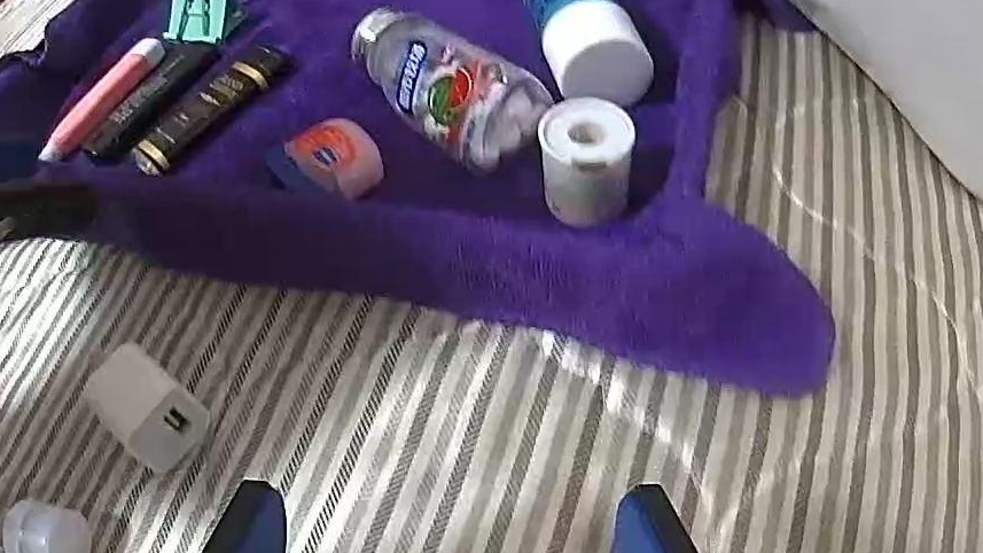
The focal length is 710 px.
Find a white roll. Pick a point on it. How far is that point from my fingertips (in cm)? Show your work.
Where the fingertips would meet: pixel (457, 512), depth ≈ 12.9 cm
White roll: pixel (587, 157), depth ≈ 20.3 cm
Forward = object depth − fingertip depth = 20.3 − 12.9 = 7.4 cm
Right of the fingertips ≈ 3.9 cm
Down from the fingertips ≈ -8.4 cm
Distance = √(forward² + right² + down²) = √(7.4² + 3.9² + (-8.4)²) = 11.9 cm
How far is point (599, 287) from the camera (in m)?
0.184
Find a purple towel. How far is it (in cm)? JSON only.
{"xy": [438, 249], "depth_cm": 19.8}
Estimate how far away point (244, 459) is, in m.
0.205
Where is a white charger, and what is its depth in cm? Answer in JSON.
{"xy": [148, 415], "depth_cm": 19.1}
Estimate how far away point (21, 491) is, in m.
0.210
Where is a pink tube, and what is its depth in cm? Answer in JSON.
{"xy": [106, 94], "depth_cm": 30.3}
